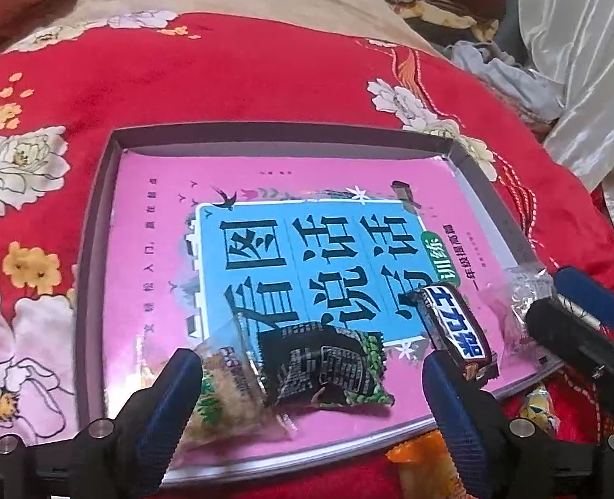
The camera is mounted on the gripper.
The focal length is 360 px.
the green pack at (x=323, y=368) depth	16.2 cm
spatial distance the green pack at (x=323, y=368) to the spot at pixel (x=247, y=292)	6.8 cm
estimated depth of the spot at pixel (x=495, y=480)	5.8 cm
range the spot at pixel (x=495, y=480) to the spot at pixel (x=387, y=227)	21.5 cm
farther target (the spot at pixel (x=62, y=352), the spot at pixel (x=157, y=34))	the spot at pixel (x=157, y=34)
